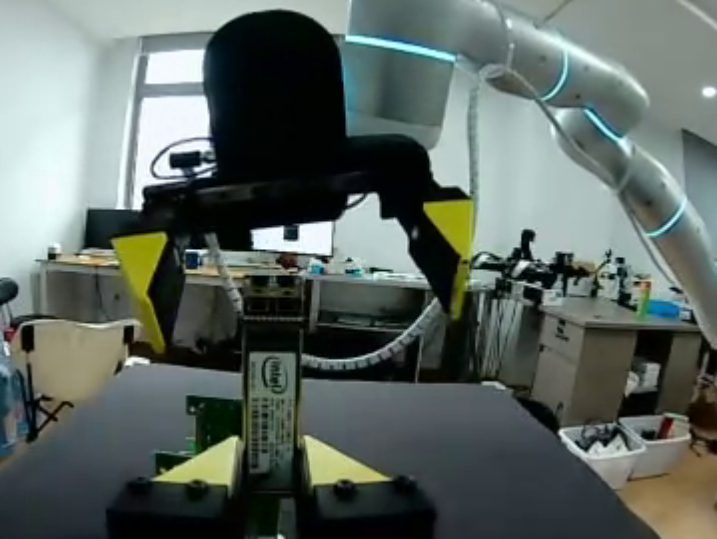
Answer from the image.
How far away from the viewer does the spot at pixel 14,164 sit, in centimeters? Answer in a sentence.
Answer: From where the picture was taken, the spot at pixel 14,164 is about 192.6 cm away.
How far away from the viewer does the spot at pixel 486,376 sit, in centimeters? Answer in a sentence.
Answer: From where the picture was taken, the spot at pixel 486,376 is about 264.3 cm away.
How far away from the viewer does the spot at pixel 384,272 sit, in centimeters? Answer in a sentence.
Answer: From where the picture was taken, the spot at pixel 384,272 is about 281.7 cm away.
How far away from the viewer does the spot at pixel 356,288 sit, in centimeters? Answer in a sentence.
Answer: From where the picture was taken, the spot at pixel 356,288 is about 290.9 cm away.
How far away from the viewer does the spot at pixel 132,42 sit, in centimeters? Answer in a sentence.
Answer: From where the picture was taken, the spot at pixel 132,42 is about 283.6 cm away.
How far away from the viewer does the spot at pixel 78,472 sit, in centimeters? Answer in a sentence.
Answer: From where the picture was taken, the spot at pixel 78,472 is about 32.1 cm away.
